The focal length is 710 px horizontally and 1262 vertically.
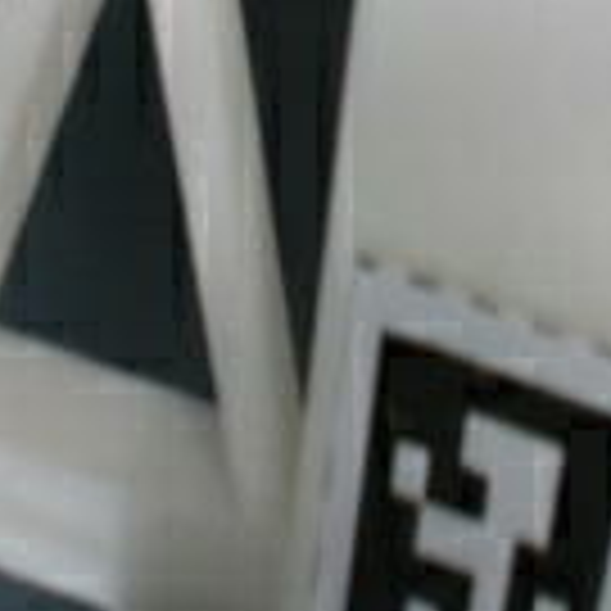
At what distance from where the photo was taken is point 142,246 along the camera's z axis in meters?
0.237

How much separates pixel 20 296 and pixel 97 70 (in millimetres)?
50

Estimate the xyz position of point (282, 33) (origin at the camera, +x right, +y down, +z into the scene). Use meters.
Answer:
(-0.007, -0.048, 0.224)

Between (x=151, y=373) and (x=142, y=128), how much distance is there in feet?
0.150

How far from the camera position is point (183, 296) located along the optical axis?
239 millimetres

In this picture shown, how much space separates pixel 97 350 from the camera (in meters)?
0.244

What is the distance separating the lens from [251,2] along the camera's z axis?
0.224m

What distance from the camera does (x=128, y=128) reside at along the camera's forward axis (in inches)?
9.14

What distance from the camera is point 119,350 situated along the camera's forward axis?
0.243 metres

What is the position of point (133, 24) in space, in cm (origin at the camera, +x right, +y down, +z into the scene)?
(-5.4, -5.0, 22.8)

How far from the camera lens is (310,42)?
0.733 ft

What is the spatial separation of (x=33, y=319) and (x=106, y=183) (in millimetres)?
36

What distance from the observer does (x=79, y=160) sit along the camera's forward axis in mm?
235

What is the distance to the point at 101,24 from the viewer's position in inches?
8.99

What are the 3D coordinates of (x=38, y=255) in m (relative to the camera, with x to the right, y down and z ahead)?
(-0.086, -0.009, 0.240)
